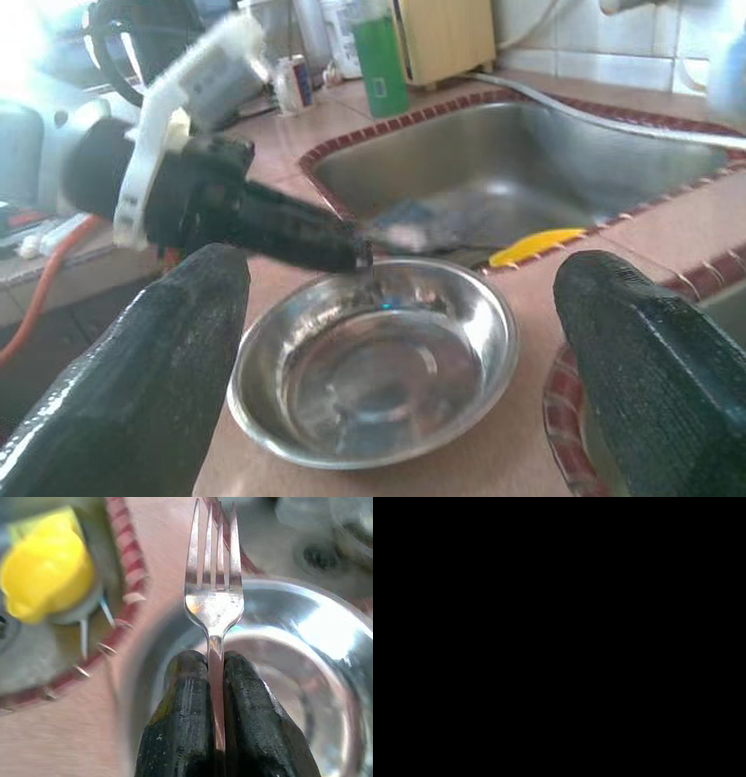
In terms of distance to the camera, between the fork at (x=213, y=583) and the surface at (x=210, y=703) the larger belongs to the fork at (x=213, y=583).
In terms of distance to the camera, between the surface at (x=187, y=640) and the surface at (x=162, y=606) the larger belongs to the surface at (x=162, y=606).
In terms of distance to the camera, between the surface at (x=232, y=593) and the surface at (x=251, y=678) the larger belongs to the surface at (x=232, y=593).
